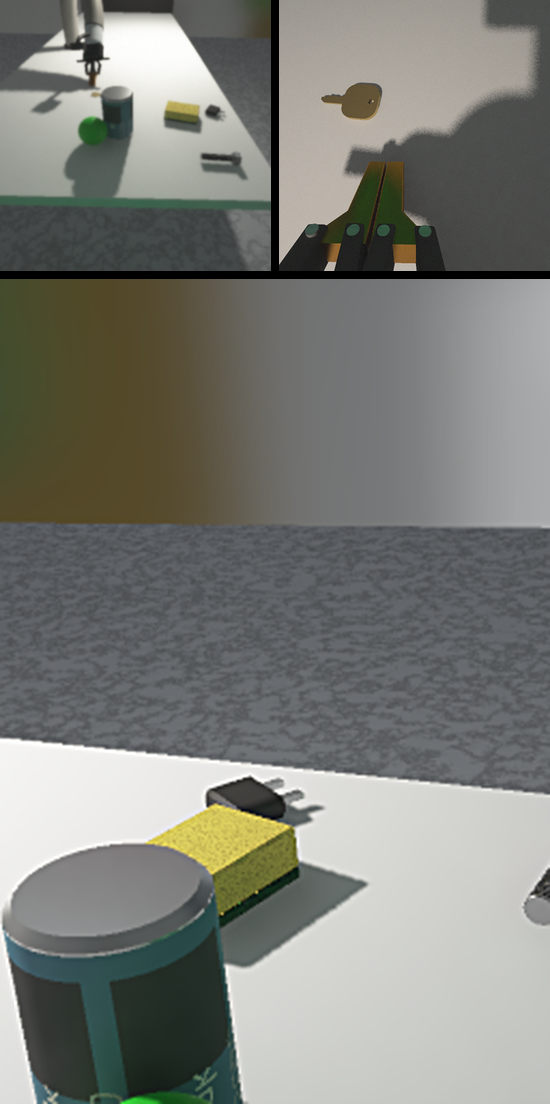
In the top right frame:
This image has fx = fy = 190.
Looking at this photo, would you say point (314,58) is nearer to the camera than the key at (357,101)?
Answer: No.
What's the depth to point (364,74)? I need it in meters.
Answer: 0.143 meters.
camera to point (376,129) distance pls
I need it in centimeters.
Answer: 12.8 centimeters.
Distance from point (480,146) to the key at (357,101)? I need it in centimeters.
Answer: 8.8 centimeters.
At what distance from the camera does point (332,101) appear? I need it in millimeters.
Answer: 138 millimeters.
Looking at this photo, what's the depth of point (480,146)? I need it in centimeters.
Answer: 11.4 centimeters.
